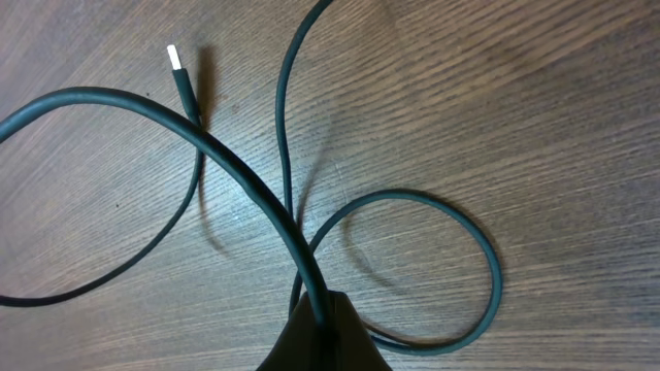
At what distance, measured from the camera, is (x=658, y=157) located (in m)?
0.11

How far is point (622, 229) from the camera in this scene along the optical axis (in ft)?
0.39

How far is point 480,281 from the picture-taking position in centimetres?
14.2

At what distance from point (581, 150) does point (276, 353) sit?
126 millimetres

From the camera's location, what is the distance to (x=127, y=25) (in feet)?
0.74

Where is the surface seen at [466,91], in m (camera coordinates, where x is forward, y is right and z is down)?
(0.136, 0.057, -0.038)

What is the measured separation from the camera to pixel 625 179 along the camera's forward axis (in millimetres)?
116

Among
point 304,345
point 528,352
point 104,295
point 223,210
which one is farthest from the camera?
point 104,295

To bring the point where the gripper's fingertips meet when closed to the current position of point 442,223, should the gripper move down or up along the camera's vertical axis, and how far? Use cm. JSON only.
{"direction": "up", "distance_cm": 1.8}

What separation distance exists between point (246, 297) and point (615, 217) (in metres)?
0.18

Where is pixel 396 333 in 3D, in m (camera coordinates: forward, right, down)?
(0.162, 0.034, 0.072)

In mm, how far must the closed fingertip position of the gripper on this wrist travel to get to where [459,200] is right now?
79

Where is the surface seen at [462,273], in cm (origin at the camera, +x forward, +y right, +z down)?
(14.5, 5.9, 3.9)

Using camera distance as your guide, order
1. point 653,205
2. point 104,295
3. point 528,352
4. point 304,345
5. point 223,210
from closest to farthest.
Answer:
1. point 304,345
2. point 653,205
3. point 528,352
4. point 223,210
5. point 104,295

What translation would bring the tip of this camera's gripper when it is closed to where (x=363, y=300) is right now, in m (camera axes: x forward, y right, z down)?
(0.073, 0.019, 0.023)

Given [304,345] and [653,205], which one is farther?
[653,205]

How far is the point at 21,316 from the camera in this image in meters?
0.36

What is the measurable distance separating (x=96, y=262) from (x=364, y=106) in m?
0.26

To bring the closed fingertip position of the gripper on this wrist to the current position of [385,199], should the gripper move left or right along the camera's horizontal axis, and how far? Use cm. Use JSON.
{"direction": "right", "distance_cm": 2.8}

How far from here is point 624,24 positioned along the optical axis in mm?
112

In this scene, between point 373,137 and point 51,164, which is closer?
point 373,137

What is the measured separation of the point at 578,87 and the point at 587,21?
22mm

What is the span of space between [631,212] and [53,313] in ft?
1.45

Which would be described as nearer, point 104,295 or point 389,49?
point 389,49

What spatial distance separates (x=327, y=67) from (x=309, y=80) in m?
0.01

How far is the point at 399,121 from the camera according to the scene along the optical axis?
15.0 cm

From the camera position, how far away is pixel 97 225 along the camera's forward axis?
270 mm
